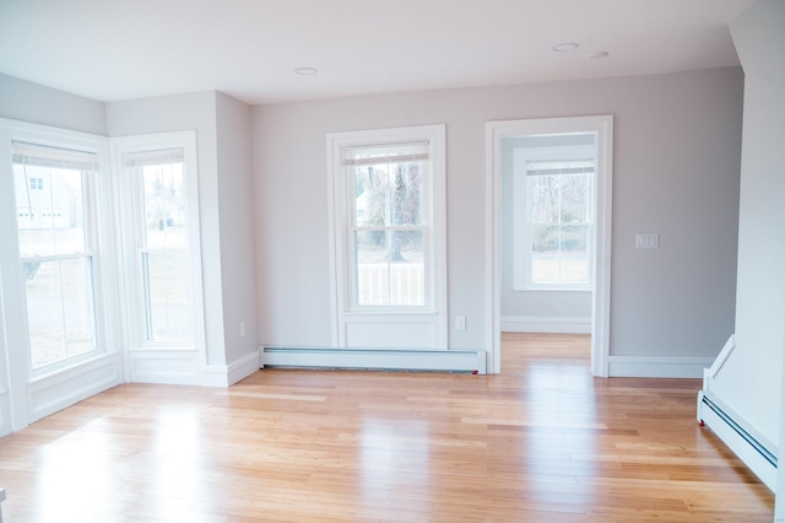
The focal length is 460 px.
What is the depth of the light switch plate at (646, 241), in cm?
384.8
